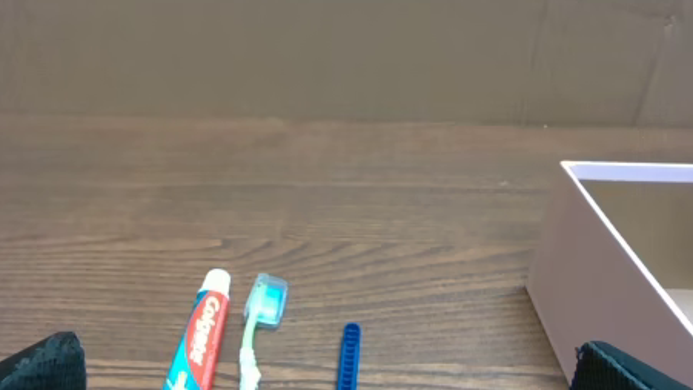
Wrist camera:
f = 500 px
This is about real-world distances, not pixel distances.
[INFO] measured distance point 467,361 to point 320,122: 37.4 cm
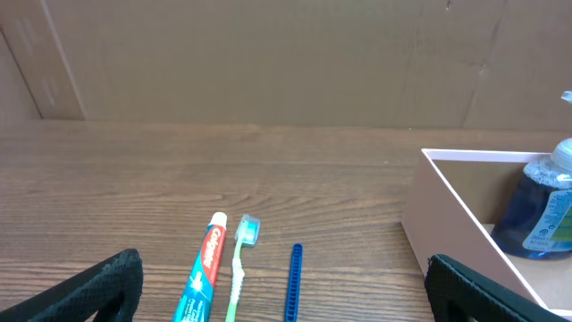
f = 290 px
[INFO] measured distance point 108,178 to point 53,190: 7.0 cm
